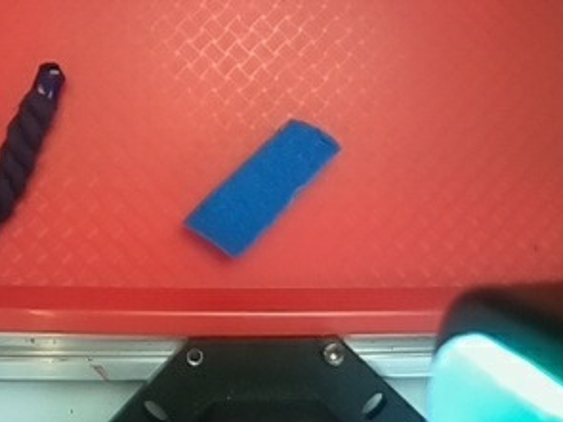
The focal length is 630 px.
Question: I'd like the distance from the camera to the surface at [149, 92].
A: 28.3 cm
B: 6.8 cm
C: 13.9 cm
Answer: A

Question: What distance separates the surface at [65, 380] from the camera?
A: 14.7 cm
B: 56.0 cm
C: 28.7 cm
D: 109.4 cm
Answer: C

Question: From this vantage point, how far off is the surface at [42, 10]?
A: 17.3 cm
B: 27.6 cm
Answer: B

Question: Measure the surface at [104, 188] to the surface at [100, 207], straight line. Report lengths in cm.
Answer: 0.9 cm

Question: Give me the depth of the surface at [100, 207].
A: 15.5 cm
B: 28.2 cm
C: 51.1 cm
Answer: B

